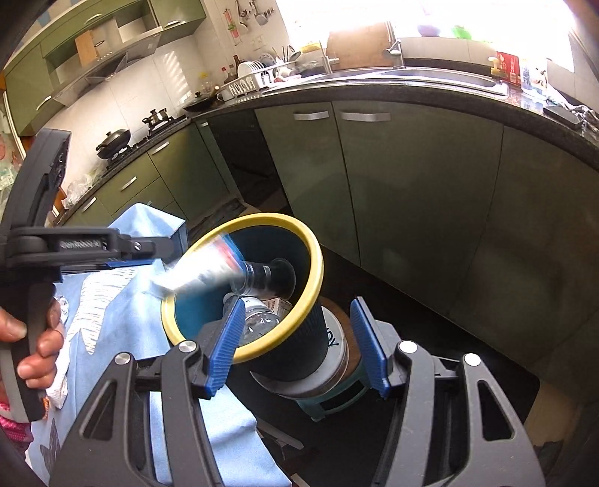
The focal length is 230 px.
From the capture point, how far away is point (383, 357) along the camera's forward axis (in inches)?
2.83

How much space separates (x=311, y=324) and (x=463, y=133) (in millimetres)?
423

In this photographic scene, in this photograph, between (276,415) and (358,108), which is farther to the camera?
(276,415)

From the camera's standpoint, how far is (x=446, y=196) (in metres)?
0.42

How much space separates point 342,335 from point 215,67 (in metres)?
2.13

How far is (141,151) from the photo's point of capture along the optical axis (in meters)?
1.20

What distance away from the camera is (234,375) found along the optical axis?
802 millimetres

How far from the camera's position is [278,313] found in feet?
1.06

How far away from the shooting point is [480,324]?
21.34 inches

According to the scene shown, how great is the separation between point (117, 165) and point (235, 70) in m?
1.07

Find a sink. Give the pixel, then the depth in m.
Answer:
(431, 79), 0.329 m

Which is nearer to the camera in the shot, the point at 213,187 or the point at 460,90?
the point at 460,90

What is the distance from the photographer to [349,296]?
3.045 feet

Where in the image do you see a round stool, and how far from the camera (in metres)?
(327, 386), 0.407 metres

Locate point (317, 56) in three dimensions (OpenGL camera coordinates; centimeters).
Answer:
(10.5, 98.4, -89.6)

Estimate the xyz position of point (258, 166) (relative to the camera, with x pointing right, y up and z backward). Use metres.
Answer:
(-0.189, 0.386, -1.064)

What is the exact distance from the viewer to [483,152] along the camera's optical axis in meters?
0.29

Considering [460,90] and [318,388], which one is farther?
[318,388]

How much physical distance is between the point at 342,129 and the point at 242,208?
4.202ft
